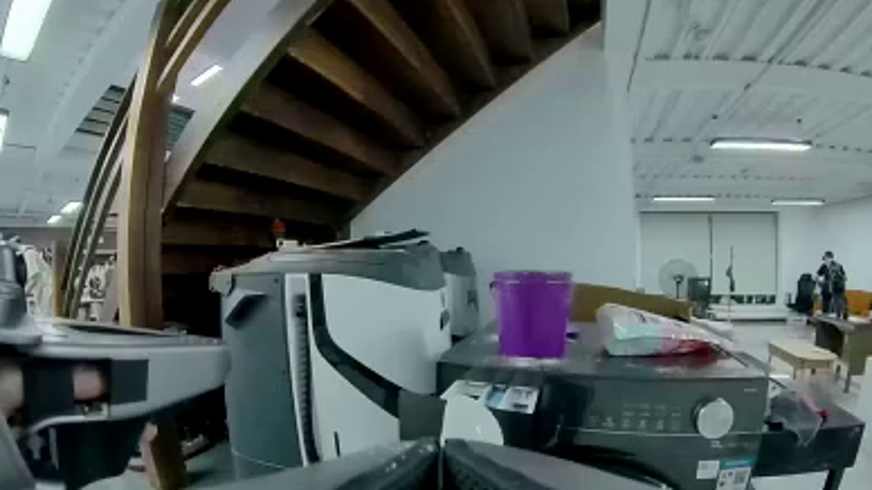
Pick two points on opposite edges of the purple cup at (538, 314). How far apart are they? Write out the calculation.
Real size ≈ 14.2 cm
Edge pixels: (497, 314), (569, 314)
Size in pixels = 569 - 497 = 72 px
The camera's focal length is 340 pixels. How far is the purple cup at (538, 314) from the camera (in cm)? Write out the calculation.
Depth = focal length * real size / size in pixels = 340 * 14.2 / 72 = 67.1 cm
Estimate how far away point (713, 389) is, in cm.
45.2
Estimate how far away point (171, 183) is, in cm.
118.9
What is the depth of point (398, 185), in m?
2.173
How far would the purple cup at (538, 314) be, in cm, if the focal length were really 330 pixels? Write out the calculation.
Depth = focal length * real size / size in pixels = 330 * 14.2 / 72 = 65.1 cm
